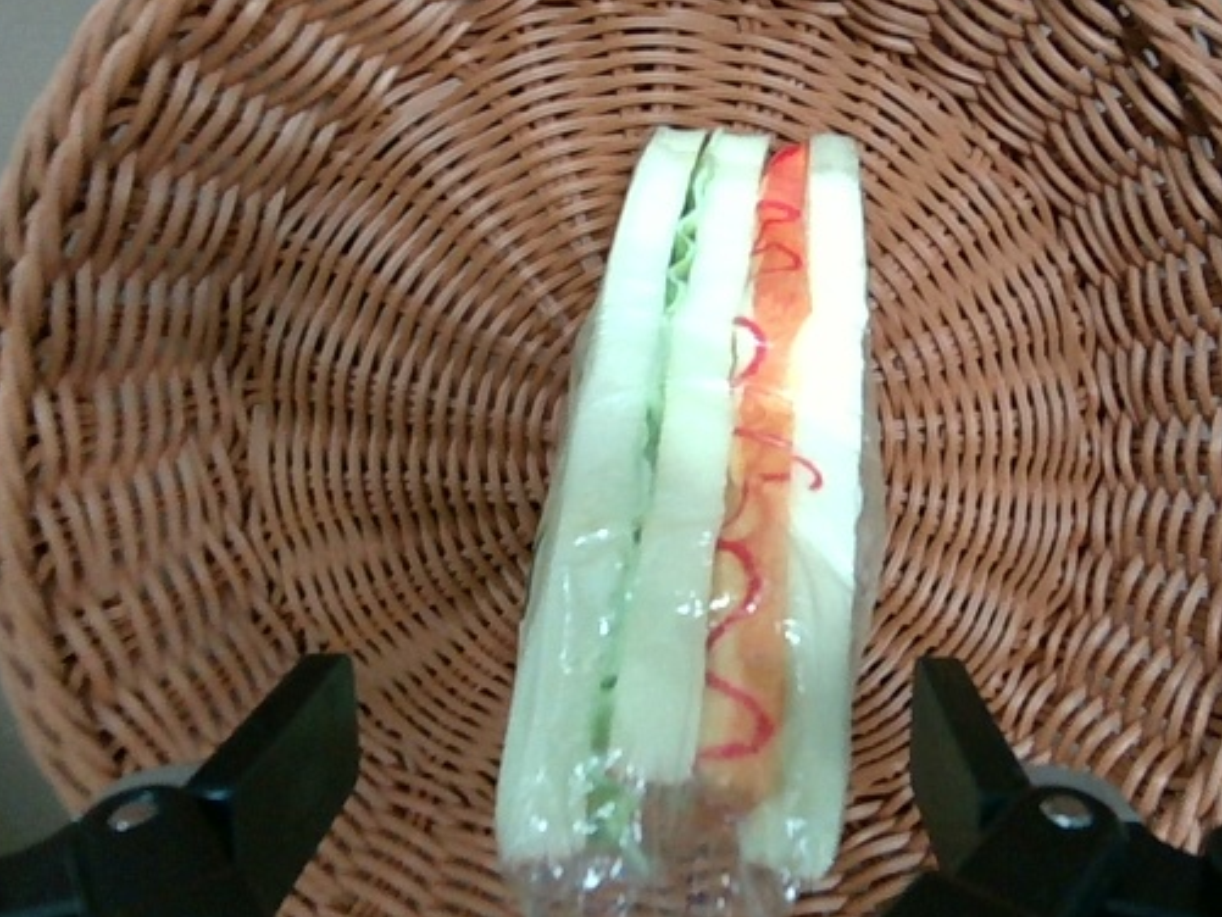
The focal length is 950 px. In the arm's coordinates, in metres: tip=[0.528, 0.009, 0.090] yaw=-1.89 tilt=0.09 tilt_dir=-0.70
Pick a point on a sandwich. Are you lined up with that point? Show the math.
Sandwich: pixel (698, 525)
Where the gripper would land: (641, 671)
Gap right in the image: about 0.010 m
Gap up in the image: about 0.027 m
Image right, in the arm's axes = (cos(yaw), sin(yaw)) = (cos(-1.89), sin(-1.89)) = (-0.314, -0.949)
Image up, in the arm's axes = (-sin(yaw), cos(yaw)) = (0.949, -0.314)
Move = gap right * image right + gap up * image up = 0.010 * (-0.314, -0.949) + 0.027 * (0.949, -0.314) = (0.022, -0.018) m
New position = tip + move = (0.528, 0.009) + (0.022, -0.018) = (0.550, -0.009) m
Length of the move = sqrt(0.022^2 + (-0.018)^2) = 0.028 m
Lined up (within 0.02 m)? 0.028 >= 0.02, so no
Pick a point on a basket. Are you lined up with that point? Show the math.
Basket: pixel (242, 359)
Where the gripper would land: (641, 671)
Gap right in the image: about -0.100 m
Gap up in the image: about 0.049 m
Image right, in the arm's axes = (cos(yaw), sin(yaw)) = (cos(-1.89), sin(-1.89)) = (-0.314, -0.949)
Image up, in the arm's axes = (-sin(yaw), cos(yaw)) = (0.949, -0.314)
Move = gap right * image right + gap up * image up = -0.100 * (-0.314, -0.949) + 0.049 * (0.949, -0.314) = (0.078, 0.080) m
New position = tip + move = (0.528, 0.009) + (0.078, 0.080) = (0.606, 0.089) m
Length of the move = sqrt(0.078^2 + 0.080^2) = 0.112 m
Lined up (within 0.02 m)? 0.112 >= 0.02, so no
